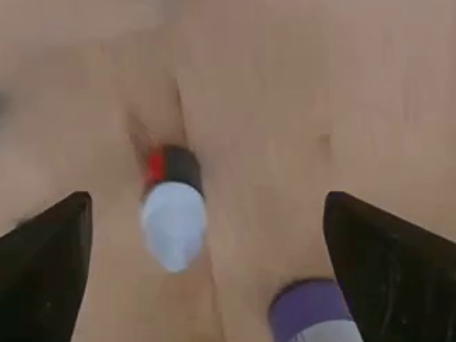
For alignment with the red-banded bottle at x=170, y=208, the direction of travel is left.
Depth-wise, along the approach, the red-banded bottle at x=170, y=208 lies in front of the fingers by 0.008 meters.
